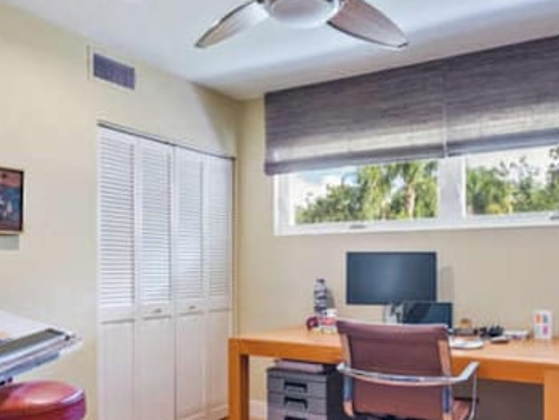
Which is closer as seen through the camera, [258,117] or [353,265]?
[353,265]

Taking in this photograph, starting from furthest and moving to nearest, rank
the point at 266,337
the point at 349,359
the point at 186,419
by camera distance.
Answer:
the point at 186,419, the point at 266,337, the point at 349,359

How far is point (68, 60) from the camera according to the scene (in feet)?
10.1

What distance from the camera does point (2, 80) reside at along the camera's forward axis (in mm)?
2754

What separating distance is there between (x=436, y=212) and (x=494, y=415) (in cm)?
127

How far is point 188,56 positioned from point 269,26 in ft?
2.12

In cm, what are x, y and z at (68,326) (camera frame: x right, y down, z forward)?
(-113, 62, 295)

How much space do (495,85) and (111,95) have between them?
2209mm

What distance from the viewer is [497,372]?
8.01ft

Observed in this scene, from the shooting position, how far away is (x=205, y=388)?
3.88 meters

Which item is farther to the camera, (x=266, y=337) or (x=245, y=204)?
(x=245, y=204)

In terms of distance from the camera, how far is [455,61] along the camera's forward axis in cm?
350

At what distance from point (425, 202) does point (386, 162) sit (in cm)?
36

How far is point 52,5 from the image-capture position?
2814 millimetres

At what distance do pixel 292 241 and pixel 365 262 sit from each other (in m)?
0.79

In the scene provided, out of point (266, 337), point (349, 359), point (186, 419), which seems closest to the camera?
point (349, 359)

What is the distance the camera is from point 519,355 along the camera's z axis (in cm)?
252

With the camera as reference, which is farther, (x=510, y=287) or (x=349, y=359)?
(x=510, y=287)

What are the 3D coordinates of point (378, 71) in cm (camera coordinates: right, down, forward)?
(63, -87, 375)

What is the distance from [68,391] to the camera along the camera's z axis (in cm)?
183

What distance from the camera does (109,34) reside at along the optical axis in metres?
3.16

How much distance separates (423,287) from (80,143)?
209 centimetres

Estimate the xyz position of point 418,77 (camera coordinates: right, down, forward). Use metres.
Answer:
(0.85, -0.80, 3.62)
